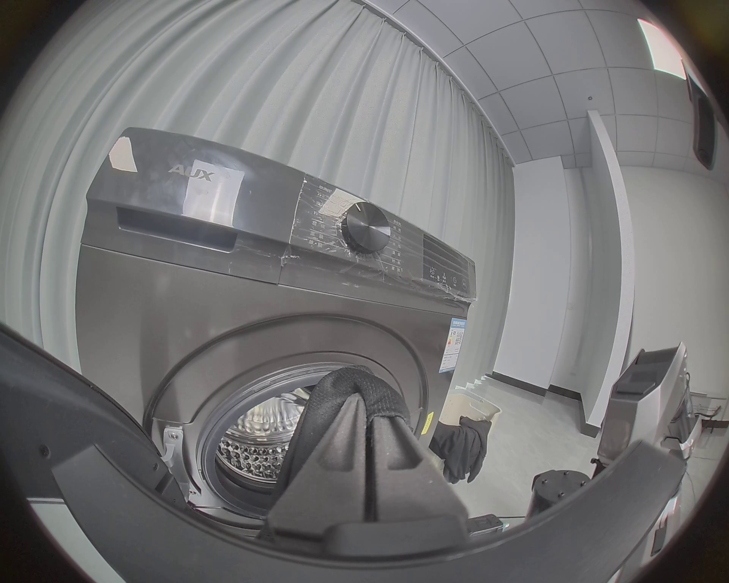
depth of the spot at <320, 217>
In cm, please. 19.6 cm.
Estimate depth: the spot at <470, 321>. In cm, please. 151.4 cm.
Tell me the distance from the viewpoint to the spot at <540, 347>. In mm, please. 1677 mm.
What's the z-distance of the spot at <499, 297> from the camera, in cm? 184.7 cm.
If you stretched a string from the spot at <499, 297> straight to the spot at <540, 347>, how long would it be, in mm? 788 mm.
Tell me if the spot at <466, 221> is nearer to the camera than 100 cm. No.
